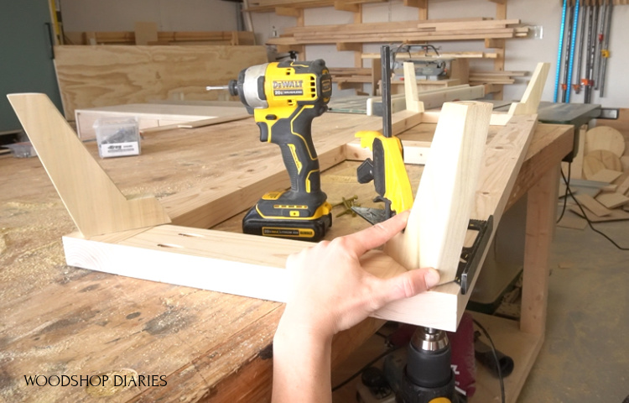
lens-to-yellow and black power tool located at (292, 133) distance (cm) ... 86.2
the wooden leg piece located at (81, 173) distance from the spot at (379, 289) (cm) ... 34.7
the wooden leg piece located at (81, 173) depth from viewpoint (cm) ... 77.8
